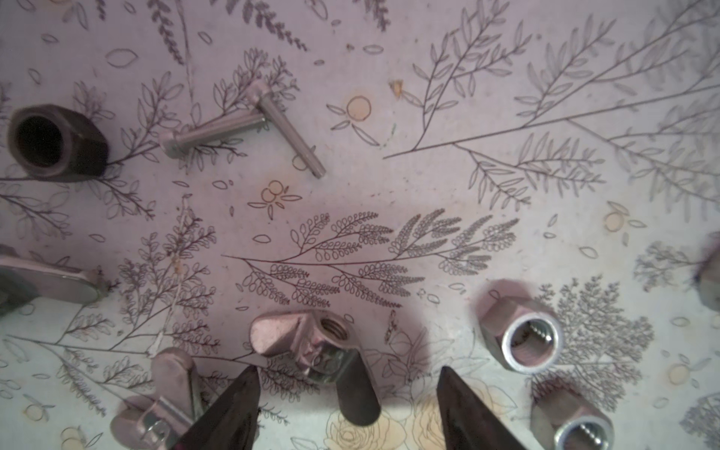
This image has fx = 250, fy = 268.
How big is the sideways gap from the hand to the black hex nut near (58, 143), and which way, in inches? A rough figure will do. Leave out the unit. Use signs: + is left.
+4
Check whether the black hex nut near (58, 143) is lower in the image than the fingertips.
no
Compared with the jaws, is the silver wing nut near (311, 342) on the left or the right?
left
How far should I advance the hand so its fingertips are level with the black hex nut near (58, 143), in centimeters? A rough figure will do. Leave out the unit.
2
